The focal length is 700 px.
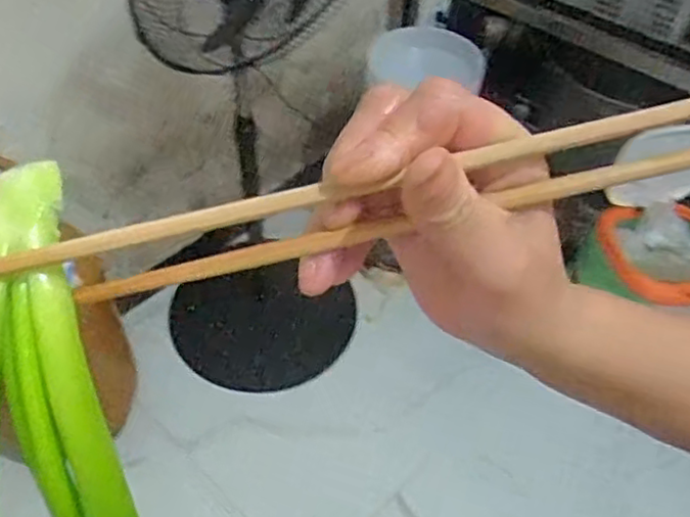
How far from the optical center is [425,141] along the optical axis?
0.221 m

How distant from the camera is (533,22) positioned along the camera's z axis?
5.643ft

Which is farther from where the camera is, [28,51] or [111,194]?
[111,194]

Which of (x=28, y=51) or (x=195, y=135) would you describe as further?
(x=195, y=135)

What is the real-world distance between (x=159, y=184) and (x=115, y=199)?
110 mm

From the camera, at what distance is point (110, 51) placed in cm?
137.3

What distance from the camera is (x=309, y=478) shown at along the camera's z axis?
1495 millimetres

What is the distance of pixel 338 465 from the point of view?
1.499 metres

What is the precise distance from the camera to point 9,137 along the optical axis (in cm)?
130.3

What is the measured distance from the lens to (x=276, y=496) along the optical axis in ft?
4.873

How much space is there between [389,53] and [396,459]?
35.31 inches

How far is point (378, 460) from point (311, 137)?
2.384 ft

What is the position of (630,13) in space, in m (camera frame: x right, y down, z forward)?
(0.666, -0.581, 1.689)

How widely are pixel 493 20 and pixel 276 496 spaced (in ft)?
4.190

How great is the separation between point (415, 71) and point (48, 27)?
0.796 metres

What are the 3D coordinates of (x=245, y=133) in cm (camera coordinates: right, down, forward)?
(-22.0, -27.1, 148.6)

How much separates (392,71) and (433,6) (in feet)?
0.868

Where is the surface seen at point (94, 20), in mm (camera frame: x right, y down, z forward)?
(-495, -466, 1323)

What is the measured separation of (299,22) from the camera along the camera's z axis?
1.233 meters

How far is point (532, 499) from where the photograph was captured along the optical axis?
1.488m
